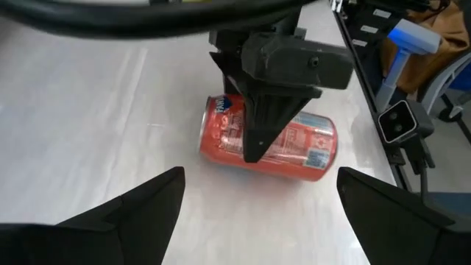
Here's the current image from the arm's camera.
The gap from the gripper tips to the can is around 8.9 centimeters.
